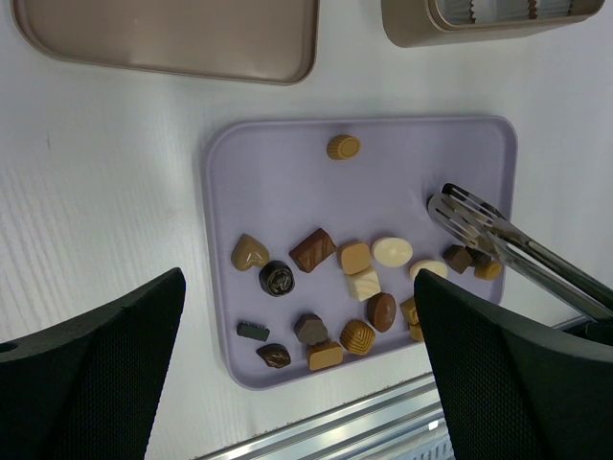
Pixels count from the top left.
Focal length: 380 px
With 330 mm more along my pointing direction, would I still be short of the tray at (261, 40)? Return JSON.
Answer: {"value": false}
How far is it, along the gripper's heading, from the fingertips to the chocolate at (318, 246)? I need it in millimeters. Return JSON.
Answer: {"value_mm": 104}
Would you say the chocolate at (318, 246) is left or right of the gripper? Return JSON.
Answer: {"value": "right"}
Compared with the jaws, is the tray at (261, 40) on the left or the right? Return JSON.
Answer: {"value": "left"}
